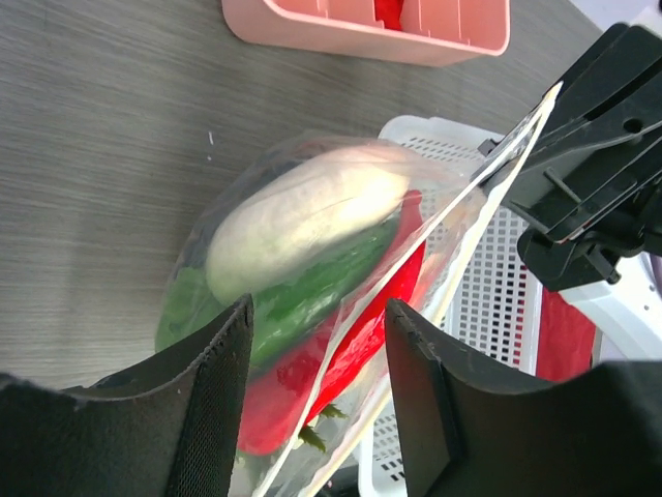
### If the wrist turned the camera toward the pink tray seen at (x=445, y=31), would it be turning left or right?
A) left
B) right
B

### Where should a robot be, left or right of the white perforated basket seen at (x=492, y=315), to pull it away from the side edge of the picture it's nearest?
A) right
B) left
B

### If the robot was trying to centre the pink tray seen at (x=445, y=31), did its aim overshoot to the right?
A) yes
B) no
B

